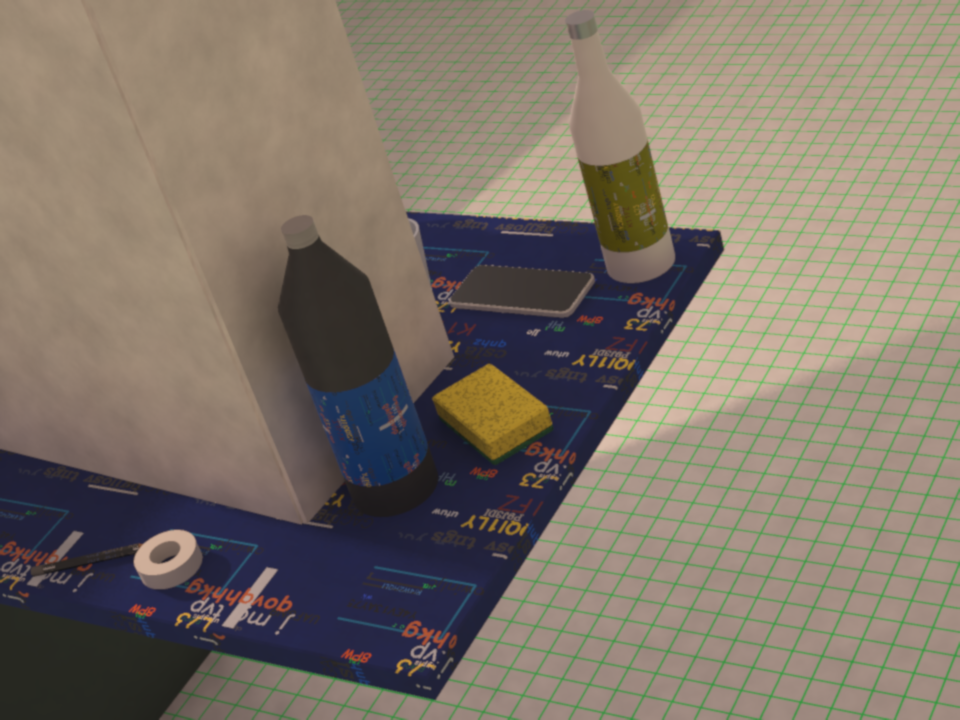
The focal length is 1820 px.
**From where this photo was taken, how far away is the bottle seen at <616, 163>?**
approximately 1.88 meters

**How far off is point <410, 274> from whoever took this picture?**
approximately 1.86 meters

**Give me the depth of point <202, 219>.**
approximately 1.60 meters

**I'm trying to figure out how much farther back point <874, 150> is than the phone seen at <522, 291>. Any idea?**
approximately 1.53 meters

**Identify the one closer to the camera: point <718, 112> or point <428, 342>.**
point <428, 342>

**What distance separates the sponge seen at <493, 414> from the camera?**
approximately 1.79 meters

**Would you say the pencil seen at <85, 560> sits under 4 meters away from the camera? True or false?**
true

